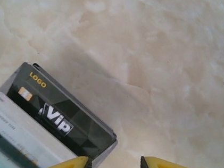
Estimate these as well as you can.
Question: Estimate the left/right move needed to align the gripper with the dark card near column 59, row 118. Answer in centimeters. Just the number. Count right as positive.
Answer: -4.5

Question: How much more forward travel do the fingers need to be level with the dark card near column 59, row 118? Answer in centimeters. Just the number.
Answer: 7.3

